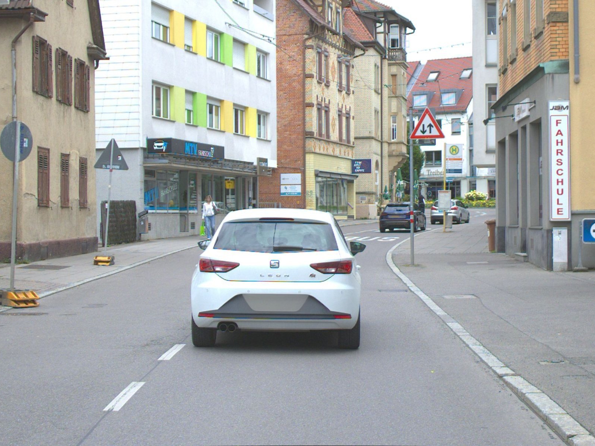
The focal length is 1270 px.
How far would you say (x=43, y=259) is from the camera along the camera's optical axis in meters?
30.3

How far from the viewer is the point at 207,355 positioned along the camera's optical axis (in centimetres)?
1265

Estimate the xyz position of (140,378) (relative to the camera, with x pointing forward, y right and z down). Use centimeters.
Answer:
(1099, -135, 133)

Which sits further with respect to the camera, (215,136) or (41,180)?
(215,136)

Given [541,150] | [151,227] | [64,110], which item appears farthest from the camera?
[151,227]

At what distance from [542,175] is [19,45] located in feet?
41.0

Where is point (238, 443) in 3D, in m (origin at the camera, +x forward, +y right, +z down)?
(8.18, -0.38, 1.41)

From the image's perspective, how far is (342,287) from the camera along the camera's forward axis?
1214cm

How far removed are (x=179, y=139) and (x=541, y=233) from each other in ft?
69.8

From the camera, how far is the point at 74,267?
2880 cm

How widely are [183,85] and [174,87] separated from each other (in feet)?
2.78

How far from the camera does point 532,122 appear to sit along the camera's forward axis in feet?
102

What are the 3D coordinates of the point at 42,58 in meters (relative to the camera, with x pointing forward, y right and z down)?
(30.47, -6.08, -3.90)

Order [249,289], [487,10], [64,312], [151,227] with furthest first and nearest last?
1. [151,227]
2. [487,10]
3. [64,312]
4. [249,289]

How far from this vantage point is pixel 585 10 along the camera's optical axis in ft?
87.4

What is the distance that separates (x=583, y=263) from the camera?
2657cm

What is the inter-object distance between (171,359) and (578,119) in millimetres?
16295

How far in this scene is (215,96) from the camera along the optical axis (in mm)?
54398

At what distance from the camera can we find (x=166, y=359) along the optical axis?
1229 centimetres

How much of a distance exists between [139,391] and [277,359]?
2404 millimetres

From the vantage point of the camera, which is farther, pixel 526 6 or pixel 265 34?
pixel 265 34

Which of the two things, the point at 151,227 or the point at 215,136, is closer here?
the point at 151,227

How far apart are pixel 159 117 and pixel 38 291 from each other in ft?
88.8
